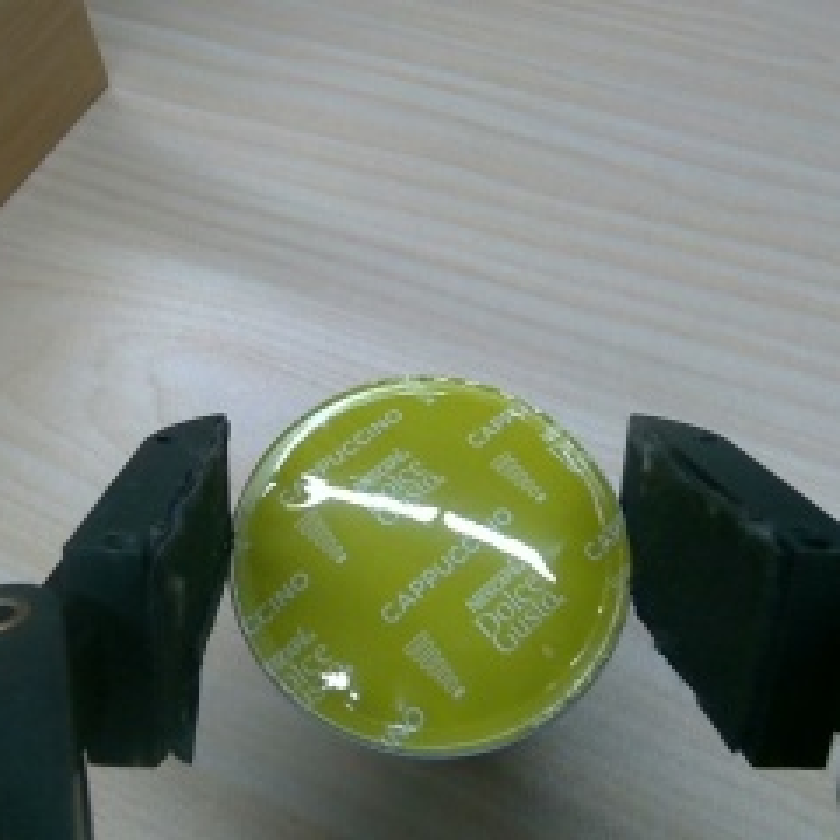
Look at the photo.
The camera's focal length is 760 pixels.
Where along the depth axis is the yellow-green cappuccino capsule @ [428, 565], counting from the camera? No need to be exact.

approximately 0.09 meters

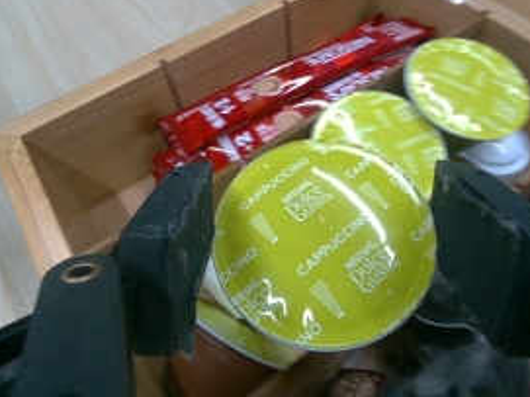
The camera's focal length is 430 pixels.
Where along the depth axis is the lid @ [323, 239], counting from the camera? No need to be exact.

approximately 0.09 meters

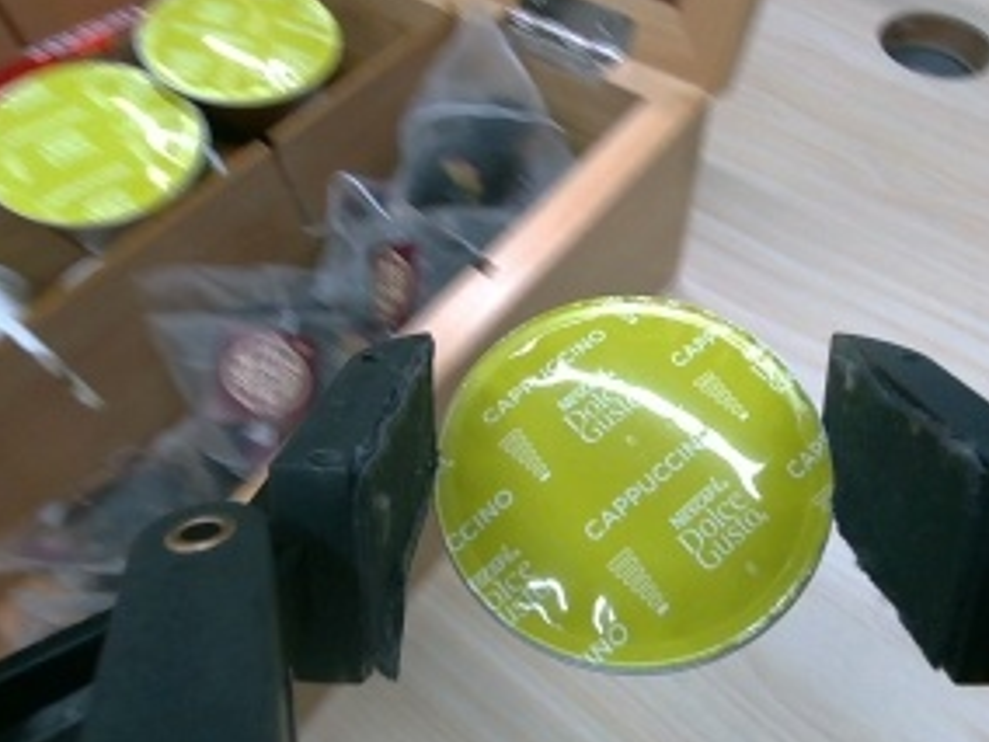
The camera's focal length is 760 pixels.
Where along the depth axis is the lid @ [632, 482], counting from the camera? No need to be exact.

approximately 0.09 meters

